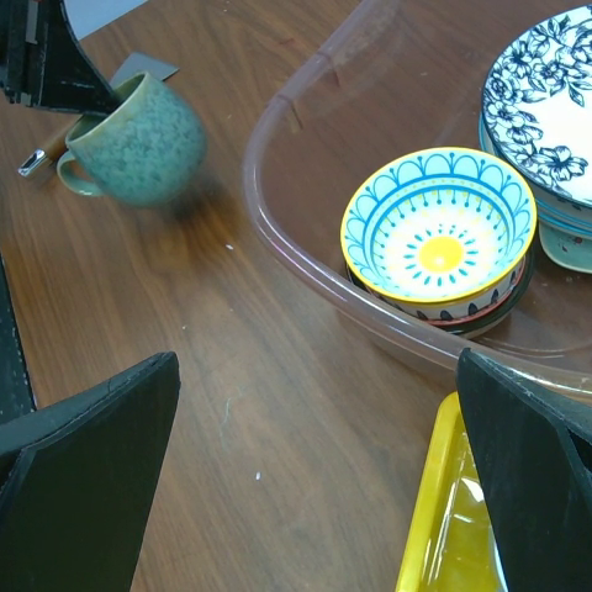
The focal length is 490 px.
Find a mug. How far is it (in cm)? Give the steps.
Location: (142, 153)
Edges: (92, 116), (182, 189)
Apparent span = √((182 − 92)² + (189 − 116)²) = 116 px
Physical span ≈ 10.4 cm
Depth = focal length × physical span ÷ apparent span = 490 × 10.4 ÷ 116 = 43.9 cm
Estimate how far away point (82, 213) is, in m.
0.531
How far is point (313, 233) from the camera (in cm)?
40.0
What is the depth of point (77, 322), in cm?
47.0
